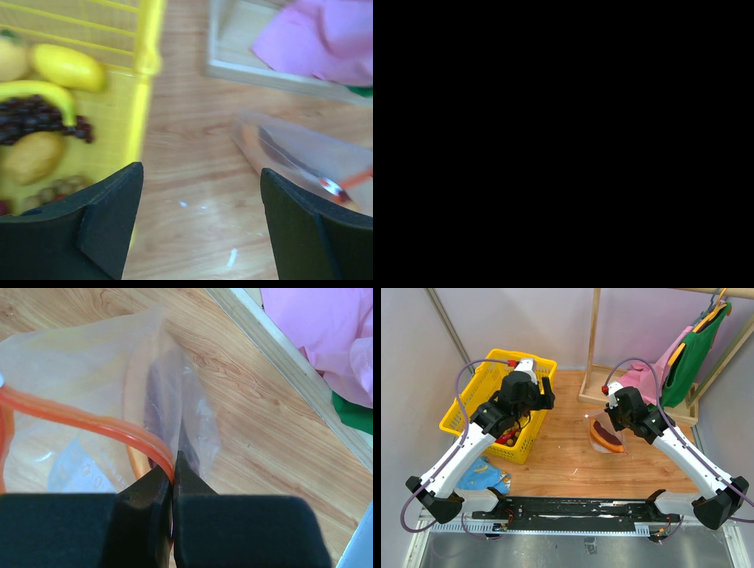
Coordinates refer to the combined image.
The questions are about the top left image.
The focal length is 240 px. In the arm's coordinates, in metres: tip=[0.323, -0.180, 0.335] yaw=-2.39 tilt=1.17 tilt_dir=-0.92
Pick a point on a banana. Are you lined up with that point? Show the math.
Banana: at (34, 91)
Spot straight below the gripper: (163, 197)
Error right in the picture ~ -0.228 m
Error up in the picture ~ 0.159 m
Picture right, in the arm's axes = (cos(yaw), sin(yaw)) = (cos(-2.39), sin(-2.39)) = (-0.731, -0.683)
Picture up, in the arm's axes = (-sin(yaw), cos(yaw)) = (0.683, -0.731)
Move = error right * picture right + error up * picture up = -0.228 * (-0.731, -0.683) + 0.159 * (0.683, -0.731) = (0.275, 0.039) m
New position = tip + move = (0.323, -0.180) + (0.275, 0.039) = (0.598, -0.141) m
Length of the move = sqrt(0.275**2 + 0.039**2) = 0.278 m
Lined up (within 0.02 m)? 0.278 >= 0.02, so no
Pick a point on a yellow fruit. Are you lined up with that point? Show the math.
Yellow fruit: at (68, 67)
Spot straight below the gripper: (163, 197)
Error right in the picture ~ -0.178 m
Error up in the picture ~ 0.202 m
Picture right, in the arm's axes = (cos(yaw), sin(yaw)) = (cos(-2.39), sin(-2.39)) = (-0.731, -0.683)
Picture up, in the arm's axes = (-sin(yaw), cos(yaw)) = (0.683, -0.731)
Move = error right * picture right + error up * picture up = -0.178 * (-0.731, -0.683) + 0.202 * (0.683, -0.731) = (0.268, -0.026) m
New position = tip + move = (0.323, -0.180) + (0.268, -0.026) = (0.591, -0.206) m
Length of the move = sqrt(0.268**2 + (-0.026)**2) = 0.269 m
Lined up (within 0.02 m)? 0.269 >= 0.02, so no
